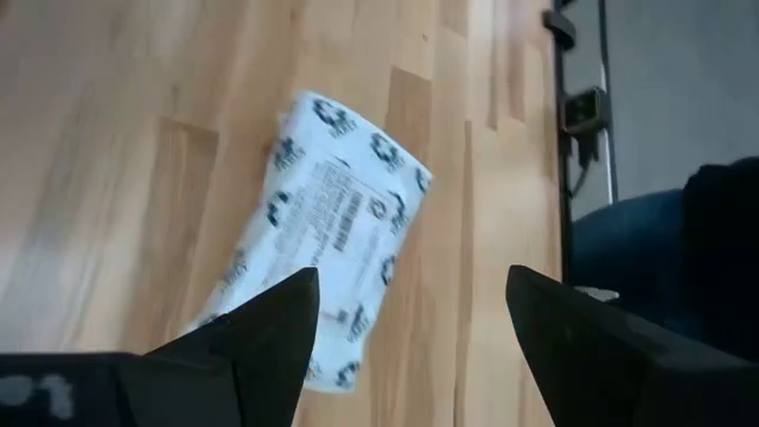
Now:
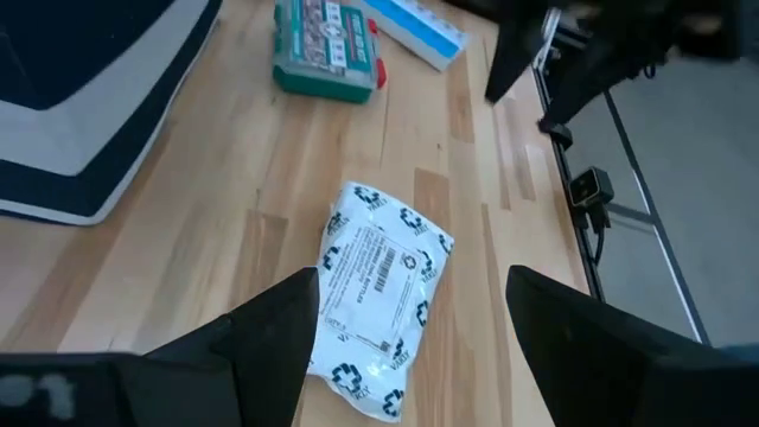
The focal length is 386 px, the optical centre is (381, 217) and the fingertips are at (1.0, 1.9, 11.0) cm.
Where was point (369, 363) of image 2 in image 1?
[324, 339]
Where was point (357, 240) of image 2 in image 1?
[314, 181]
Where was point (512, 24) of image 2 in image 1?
out of view
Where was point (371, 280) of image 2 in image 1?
[330, 236]
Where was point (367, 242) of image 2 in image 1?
[326, 184]
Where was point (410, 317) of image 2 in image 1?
[374, 277]
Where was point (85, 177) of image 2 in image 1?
out of view
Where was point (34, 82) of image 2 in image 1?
out of view
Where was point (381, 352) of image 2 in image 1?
[337, 325]
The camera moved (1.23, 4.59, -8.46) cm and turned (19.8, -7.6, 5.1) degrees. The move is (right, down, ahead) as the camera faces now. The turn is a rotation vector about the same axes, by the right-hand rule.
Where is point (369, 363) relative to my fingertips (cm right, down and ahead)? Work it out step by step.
Same point in image 1: (324, 339)
Lens distortion: small
With the camera's turn undone = (324, 339) rotated by (-19.8, 7.6, -5.1) degrees = (390, 513)
Disparity in y = 513 - 363 = 150 px
Pixels from centre = 513 - 217 = 296 px
Depth = (focal length * move down - pixels from centre * move ahead) / disparity = (386 * 4.59 - 296 * (-8.46)) / 150 = (1771.74 - (-2504.16)) / 150 = 4275.9 / 150 = 28.5 cm
Right of the camera = (x - centre x) * depth / focal length = (369 - 381) * 28.5 / 386 = -0.9 cm
Down from the camera = (y - centre y) * depth / focal length = (363 - 217) * 28.5 / 386 = 10.8 cm
From the fingertips = (right, down, depth) - fingertips = (-0.9, 10.8, 28.5) - (1.0, 1.9, 11.0) = (-1.9, 8.9, 17.5) cm
Between the fingers? no
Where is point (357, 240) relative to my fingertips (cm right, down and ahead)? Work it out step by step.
Same point in image 1: (314, 181)
Lens distortion: small
With the camera's turn undone = (314, 181) rotated by (-19.8, 7.6, -5.1) degrees = (368, 320)
Disparity in y = 320 - 240 = 80 px
Pixels from centre = 320 - 217 = 103 px
Depth = (focal length * move down - pixels from centre * move ahead) / disparity = (386 * 4.59 - 103 * (-8.46)) / 80 = (1771.74 - (-871.38)) / 80 = 2643.12 / 80 = 33.0 cm
Right of the camera = (x - centre x) * depth / focal length = (357 - 381) * 33.0 / 386 = -2.1 cm
Down from the camera = (y - centre y) * depth / focal length = (240 - 217) * 33.0 / 386 = 2.0 cm
From the fingertips = (right, down, depth) - fingertips = (-2.1, 2.0, 33.0) - (1.0, 1.9, 11.0) = (-3.1, 0.1, 22.0) cm
Between the fingers? no
